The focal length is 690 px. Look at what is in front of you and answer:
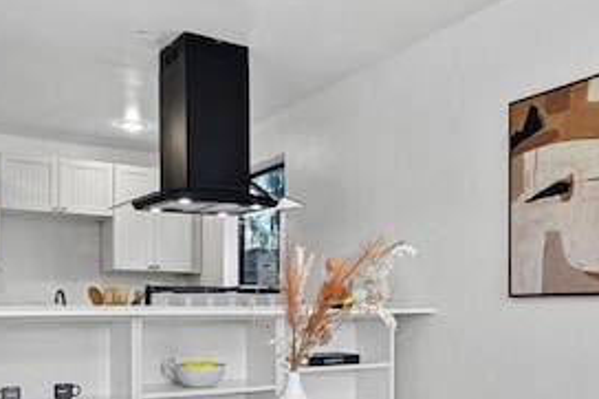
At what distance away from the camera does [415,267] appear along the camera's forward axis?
11.1ft

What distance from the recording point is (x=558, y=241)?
2626 mm

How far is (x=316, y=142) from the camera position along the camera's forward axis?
14.2ft

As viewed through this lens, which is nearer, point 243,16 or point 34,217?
point 243,16

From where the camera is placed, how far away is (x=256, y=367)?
313 cm

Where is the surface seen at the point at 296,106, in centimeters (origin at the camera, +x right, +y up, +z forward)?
(-2, 57, 458)

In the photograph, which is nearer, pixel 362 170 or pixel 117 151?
pixel 362 170

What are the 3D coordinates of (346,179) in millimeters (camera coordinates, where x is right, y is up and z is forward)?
(271, 96, 4013)

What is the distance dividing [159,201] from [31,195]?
1.86 meters

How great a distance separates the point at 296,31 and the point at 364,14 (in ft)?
1.17

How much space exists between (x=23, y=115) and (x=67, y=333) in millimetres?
2358

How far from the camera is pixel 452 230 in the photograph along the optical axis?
3.18 m

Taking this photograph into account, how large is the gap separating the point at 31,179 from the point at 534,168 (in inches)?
139

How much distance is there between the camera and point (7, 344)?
2726mm

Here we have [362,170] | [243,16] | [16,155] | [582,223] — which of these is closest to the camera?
[582,223]

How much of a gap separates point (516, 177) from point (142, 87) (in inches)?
89.7

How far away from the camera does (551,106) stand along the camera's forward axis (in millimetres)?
2734

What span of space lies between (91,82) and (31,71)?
1.06 ft

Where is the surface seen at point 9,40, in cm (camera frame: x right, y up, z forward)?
(-140, 75, 345)

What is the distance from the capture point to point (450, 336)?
3.09 metres

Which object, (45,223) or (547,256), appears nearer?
(547,256)

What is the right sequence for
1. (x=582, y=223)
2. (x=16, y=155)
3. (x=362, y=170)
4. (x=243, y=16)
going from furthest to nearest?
(x=16, y=155)
(x=362, y=170)
(x=243, y=16)
(x=582, y=223)

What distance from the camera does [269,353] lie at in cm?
303
